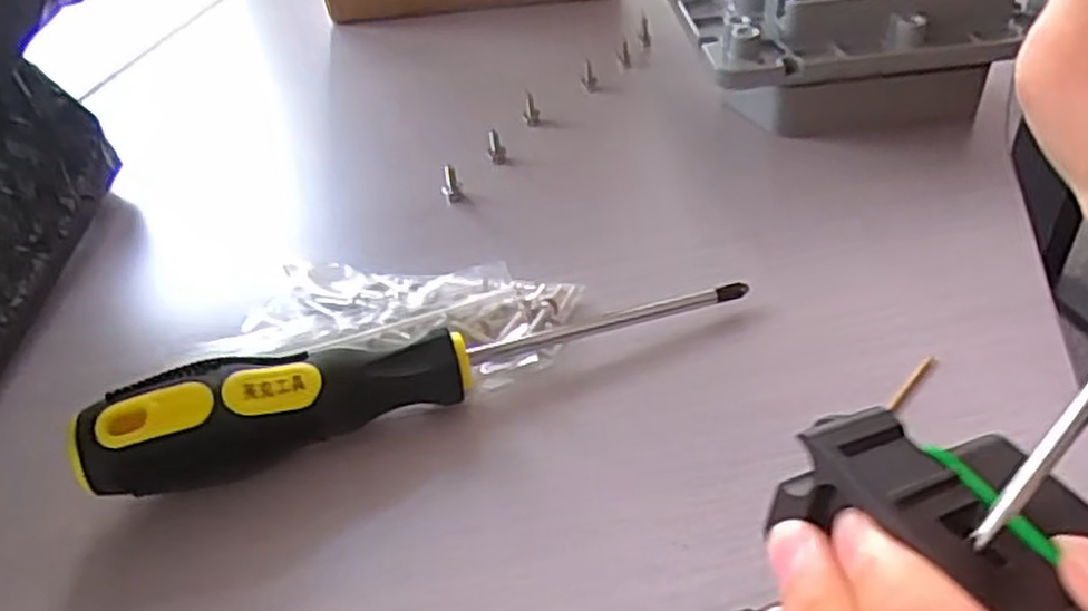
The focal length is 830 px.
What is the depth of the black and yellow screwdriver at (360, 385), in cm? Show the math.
Edges: (69, 459), (750, 285)
Real size across the view ≈ 20.7 cm
Size in the image = sqrt((750 - 69)^2 + (459 - 285)^2) = 703 px
Distance from the camera = focal length * real size / size in the image = 830 * 20.7 / 703 = 24.4 cm
